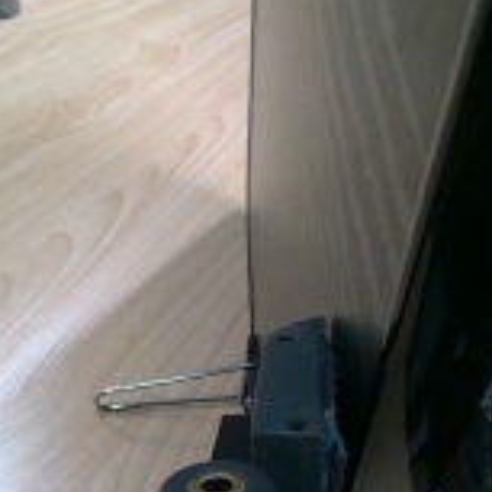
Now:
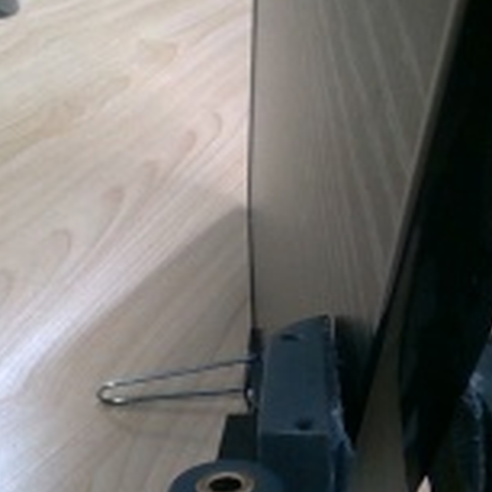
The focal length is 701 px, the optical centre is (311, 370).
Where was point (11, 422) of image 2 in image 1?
[8, 429]
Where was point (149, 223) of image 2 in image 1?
[149, 227]
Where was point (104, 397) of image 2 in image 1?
[101, 403]
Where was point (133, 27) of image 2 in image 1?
[135, 28]
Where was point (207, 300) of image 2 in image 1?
[206, 305]
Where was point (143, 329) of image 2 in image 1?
[141, 334]
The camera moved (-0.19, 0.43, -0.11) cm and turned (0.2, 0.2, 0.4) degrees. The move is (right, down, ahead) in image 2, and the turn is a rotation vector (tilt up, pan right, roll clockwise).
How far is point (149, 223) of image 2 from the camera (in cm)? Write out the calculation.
In image 1: (149, 227)
Lens distortion: small
With the camera's turn undone = (149, 227) rotated by (-0.2, -0.2, -0.4) degrees = (146, 231)
Shift in y = 231 - 223 = 8 px, too small to triangulate
Depth by eye ≈ 38.5 cm
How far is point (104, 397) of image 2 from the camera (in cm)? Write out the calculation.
In image 1: (101, 403)
Lens distortion: small
With the camera's turn undone = (101, 403) rotated by (-0.2, -0.2, -0.4) degrees = (99, 407)
Shift in y = 407 - 397 = 10 px
Pixels from centre = 407 - 370 = 37 px
Depth = (focal length * move down - pixels from centre * move ahead) / shift = (701 * 0.43 - 37 * (-0.11)) / 10 = (301.43 - (-4.07)) / 10 = 305.5 / 10 = 30.6 cm
